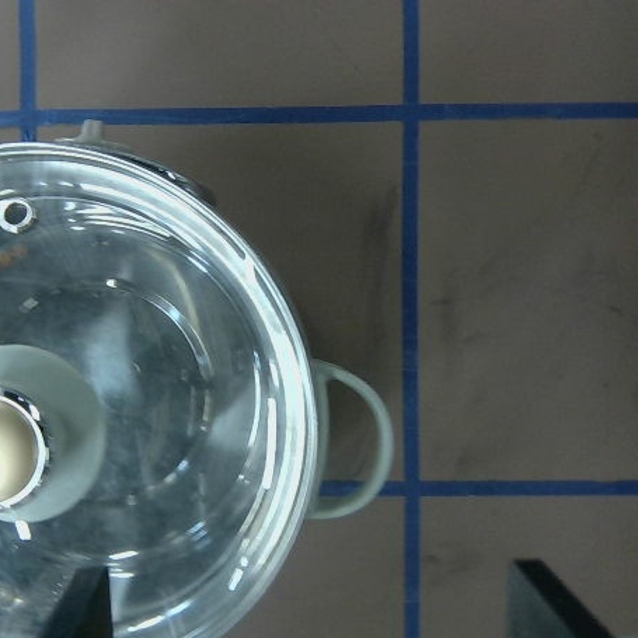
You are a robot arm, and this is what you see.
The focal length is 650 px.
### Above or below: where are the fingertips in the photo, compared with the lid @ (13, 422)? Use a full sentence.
The fingertips appear below the lid @ (13, 422) in the photo.

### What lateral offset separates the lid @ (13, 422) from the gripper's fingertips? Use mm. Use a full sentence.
The left/right displacement of the lid @ (13, 422) relative to the tool tip is 101 mm left.

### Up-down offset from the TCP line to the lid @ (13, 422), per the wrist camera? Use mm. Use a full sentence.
Seen from the wrist camera, the lid @ (13, 422) sits off the gripper axis vertically, at 20 mm up.

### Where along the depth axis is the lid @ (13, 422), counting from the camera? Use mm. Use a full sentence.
Seen from the camera, the lid @ (13, 422) lies at a depth of 237 mm.

